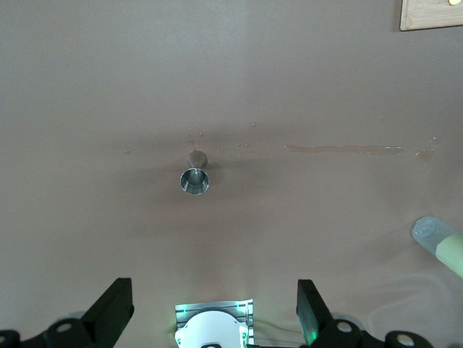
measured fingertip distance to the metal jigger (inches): 12.8
